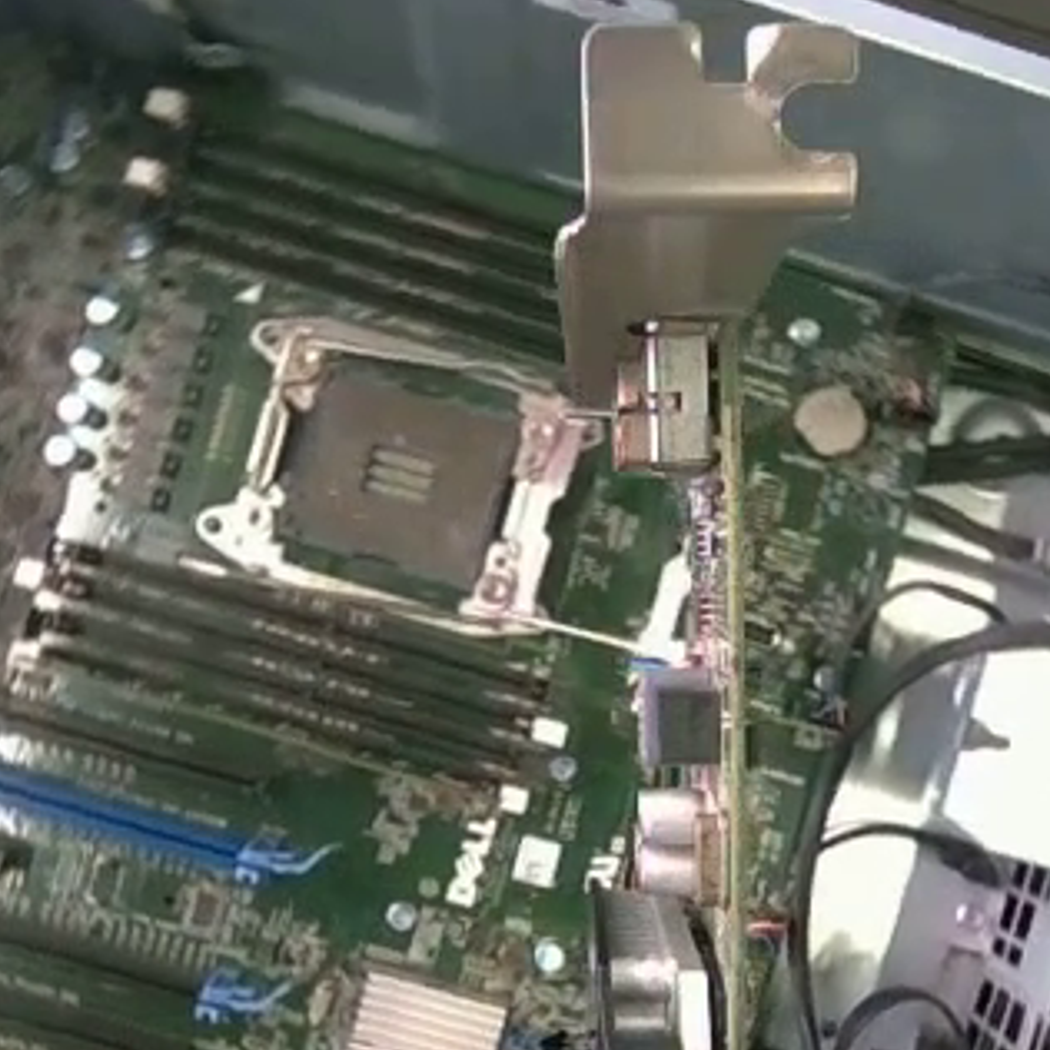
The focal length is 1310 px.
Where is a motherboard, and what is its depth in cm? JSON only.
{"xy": [254, 609], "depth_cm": 37.2}
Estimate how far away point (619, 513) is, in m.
0.377
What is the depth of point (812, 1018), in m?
0.365
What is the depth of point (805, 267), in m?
0.375
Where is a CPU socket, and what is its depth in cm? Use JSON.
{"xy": [407, 476], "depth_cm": 37.3}
